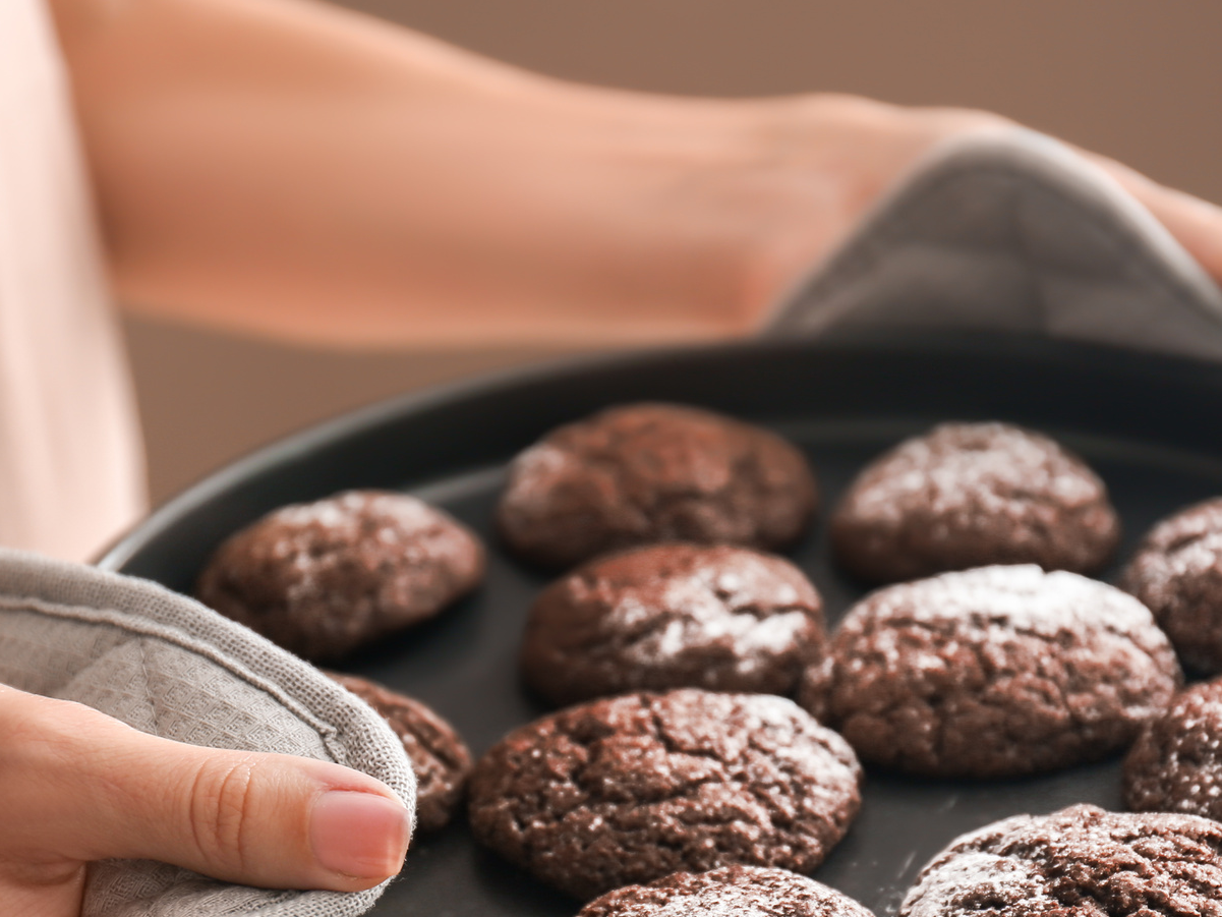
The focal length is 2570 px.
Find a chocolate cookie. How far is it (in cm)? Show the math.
Location: (665, 791)
Edge pixels: (468, 805), (858, 777)
Size in pixels = sqrt((858 - 468)^2 + (805 - 777)^2) = 391 px
Actual size ≈ 7.5 cm
Depth = focal length * actual size / size in pixels = 2570 * 7.5 / 391 = 49.3 cm
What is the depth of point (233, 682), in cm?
44.0
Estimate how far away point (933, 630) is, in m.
0.53
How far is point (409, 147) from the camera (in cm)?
63.4
